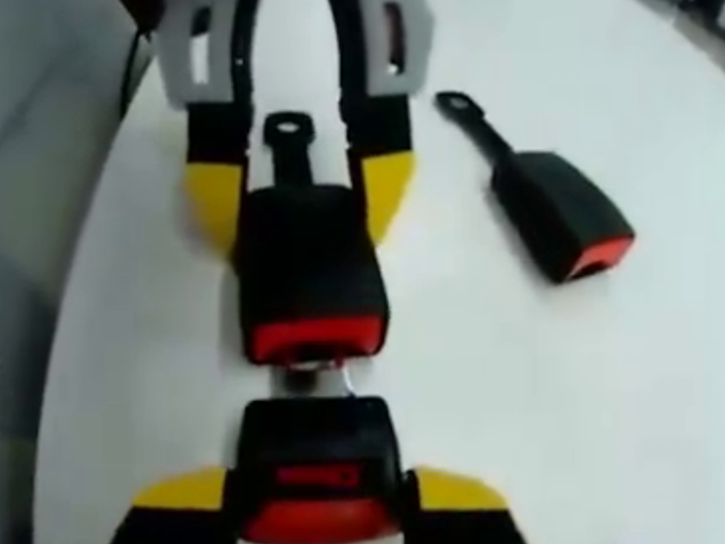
Guess how far the spot at pixel [363, 196] is from the lens.
=> It's about 0.160m away.
Estimate depth: the spot at pixel [445, 451].
=> It's about 0.139m away.
Tell me how far into the scene the spot at pixel [642, 118] sits, measured from the camera.
=> Its depth is about 0.329m.
how far apart the spot at pixel [445, 451] and the spot at pixel [156, 411]
=> About 0.104m.
From the camera's viewpoint, is the spot at pixel [632, 132] closer in than the spot at pixel [156, 411]?
=> no
Guess how far the spot at pixel [180, 447] is from the lens.
=> The camera is 0.126m from the spot at pixel [180, 447].
distance from camera to the spot at pixel [76, 519]?
=> About 0.102m from the camera.
what is distance between the spot at pixel [642, 118] and the spot at pixel [632, 132]
=> Somewhere around 0.054m.
